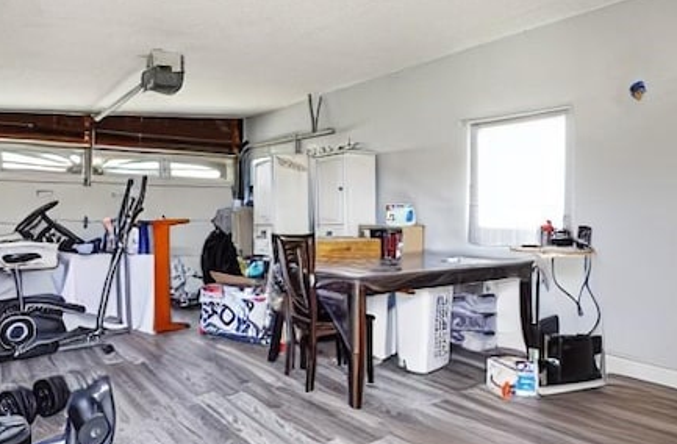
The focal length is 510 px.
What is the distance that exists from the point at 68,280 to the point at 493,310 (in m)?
3.72

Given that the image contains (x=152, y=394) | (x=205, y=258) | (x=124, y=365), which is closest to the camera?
(x=152, y=394)

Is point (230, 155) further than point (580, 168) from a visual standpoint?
Yes

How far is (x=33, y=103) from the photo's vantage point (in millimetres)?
5506

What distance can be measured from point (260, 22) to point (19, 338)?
9.72 ft

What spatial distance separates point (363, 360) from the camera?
2.92 m

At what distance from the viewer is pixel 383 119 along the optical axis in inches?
210

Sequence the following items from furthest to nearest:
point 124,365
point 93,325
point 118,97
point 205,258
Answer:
point 205,258
point 118,97
point 93,325
point 124,365

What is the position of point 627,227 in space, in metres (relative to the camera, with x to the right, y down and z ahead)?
(1.93, 0.04, 3.61)

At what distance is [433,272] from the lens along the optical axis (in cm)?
317

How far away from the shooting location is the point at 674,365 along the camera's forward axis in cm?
342

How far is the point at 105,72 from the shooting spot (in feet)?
14.3

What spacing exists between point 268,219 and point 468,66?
270 cm

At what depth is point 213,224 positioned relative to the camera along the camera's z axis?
22.8ft

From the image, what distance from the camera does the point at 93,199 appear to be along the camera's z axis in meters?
6.22

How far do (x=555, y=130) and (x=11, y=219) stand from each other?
579cm

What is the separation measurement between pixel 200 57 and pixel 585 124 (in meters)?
3.03

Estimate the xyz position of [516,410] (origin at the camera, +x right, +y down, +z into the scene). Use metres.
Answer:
(1.00, 1.07, 3.00)

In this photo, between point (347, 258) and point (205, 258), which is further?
point (205, 258)

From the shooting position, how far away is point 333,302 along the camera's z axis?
3.20 m

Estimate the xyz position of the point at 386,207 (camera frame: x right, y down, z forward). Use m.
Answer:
(0.47, -0.15, 5.19)

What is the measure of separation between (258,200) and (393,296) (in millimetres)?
2653
